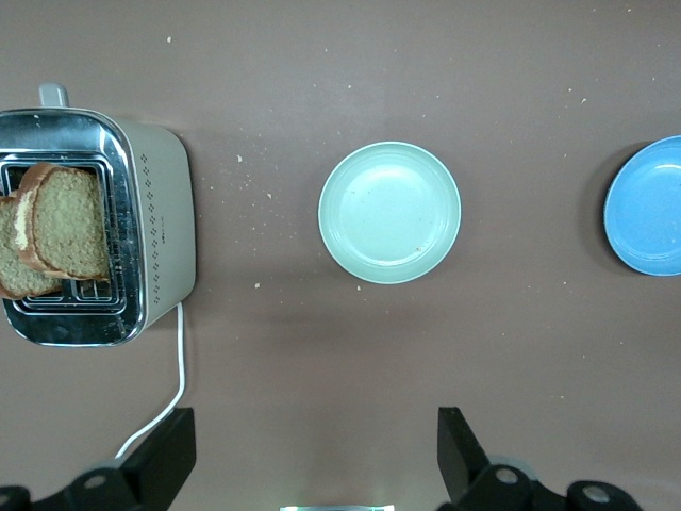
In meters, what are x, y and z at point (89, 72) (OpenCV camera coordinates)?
(-0.344, -0.253, 0.553)

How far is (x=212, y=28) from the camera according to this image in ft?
1.780

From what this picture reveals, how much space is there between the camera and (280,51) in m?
0.550

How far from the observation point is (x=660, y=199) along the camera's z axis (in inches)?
23.04

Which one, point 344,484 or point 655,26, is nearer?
point 655,26

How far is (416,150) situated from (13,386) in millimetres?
721

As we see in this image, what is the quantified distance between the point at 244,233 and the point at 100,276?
209 millimetres

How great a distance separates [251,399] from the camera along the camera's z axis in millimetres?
659

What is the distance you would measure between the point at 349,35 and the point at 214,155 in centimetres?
24.5

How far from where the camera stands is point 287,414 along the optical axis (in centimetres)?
66.5

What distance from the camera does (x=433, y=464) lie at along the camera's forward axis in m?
0.687

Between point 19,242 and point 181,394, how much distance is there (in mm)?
371

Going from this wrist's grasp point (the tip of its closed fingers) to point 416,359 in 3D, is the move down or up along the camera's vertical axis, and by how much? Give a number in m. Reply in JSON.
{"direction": "down", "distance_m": 0.093}

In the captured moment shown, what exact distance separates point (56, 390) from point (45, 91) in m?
0.465

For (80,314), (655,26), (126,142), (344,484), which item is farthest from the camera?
(344,484)

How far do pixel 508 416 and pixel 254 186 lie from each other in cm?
54.0

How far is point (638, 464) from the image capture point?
2.261 feet

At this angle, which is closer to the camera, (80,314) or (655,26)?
(80,314)

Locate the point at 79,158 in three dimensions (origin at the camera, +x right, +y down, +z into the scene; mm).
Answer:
(-261, -100, 403)

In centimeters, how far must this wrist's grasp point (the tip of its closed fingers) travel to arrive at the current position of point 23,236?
34.0

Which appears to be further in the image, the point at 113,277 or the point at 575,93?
the point at 575,93

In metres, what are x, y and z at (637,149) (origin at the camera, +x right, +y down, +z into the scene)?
(0.417, -0.157, 0.580)

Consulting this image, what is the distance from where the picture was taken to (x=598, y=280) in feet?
2.036

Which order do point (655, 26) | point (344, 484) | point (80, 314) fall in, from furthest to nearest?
point (344, 484), point (655, 26), point (80, 314)

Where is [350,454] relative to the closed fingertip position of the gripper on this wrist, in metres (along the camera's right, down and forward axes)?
(0.021, 0.260, 0.517)

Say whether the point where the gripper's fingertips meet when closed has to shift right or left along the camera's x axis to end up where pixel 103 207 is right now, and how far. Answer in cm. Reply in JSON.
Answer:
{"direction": "left", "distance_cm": 23.3}

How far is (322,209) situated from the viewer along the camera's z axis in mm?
575
